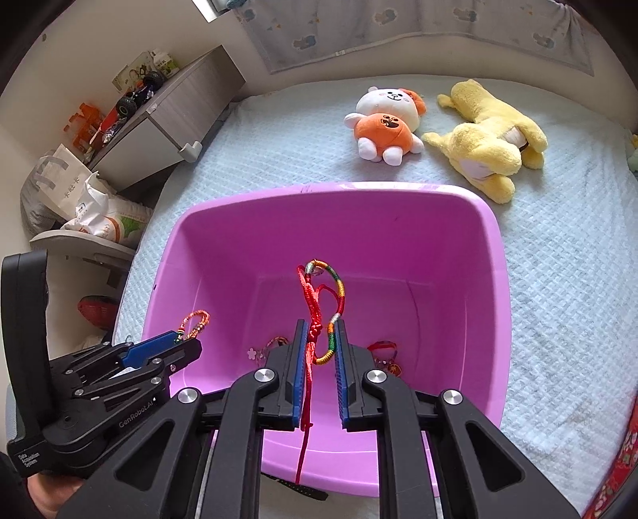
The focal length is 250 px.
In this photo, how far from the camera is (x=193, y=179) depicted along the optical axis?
623 millimetres

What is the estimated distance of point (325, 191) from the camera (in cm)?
21.9

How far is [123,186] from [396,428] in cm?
110.5

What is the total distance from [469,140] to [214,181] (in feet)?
1.975

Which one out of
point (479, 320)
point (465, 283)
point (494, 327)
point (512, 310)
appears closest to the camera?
point (494, 327)

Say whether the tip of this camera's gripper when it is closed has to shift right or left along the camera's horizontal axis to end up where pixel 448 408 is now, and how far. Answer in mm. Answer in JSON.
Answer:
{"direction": "right", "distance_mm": 38}

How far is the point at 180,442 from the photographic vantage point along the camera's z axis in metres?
0.045

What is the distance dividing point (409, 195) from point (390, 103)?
323 millimetres

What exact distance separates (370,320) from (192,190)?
1.944 ft

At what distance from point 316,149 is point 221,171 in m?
0.278

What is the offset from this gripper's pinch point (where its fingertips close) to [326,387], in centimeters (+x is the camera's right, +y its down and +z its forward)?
(0.8, 13.1, 20.2)

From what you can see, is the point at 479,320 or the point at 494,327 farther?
the point at 479,320

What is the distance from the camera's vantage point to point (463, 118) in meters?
0.417

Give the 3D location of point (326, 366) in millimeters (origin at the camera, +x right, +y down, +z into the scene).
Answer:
(9, 137, 344)

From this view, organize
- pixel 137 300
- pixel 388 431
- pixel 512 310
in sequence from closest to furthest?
pixel 388 431 → pixel 512 310 → pixel 137 300

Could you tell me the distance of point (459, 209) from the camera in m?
0.186

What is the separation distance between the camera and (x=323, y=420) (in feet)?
1.027

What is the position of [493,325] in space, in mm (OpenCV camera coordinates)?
(124, 38, 142)

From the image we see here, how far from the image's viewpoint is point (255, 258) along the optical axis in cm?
36.7

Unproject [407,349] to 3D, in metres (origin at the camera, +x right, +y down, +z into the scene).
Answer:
(0.122, 0.106, 0.316)

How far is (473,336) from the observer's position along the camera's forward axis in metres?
0.178

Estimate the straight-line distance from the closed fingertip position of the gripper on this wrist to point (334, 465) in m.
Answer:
0.120

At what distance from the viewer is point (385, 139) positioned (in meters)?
0.382

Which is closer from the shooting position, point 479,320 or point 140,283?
point 479,320

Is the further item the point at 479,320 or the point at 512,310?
the point at 512,310

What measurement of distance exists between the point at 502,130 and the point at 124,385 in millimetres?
582

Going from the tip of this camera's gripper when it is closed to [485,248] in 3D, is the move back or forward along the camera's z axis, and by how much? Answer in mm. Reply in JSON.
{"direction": "forward", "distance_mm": 33}
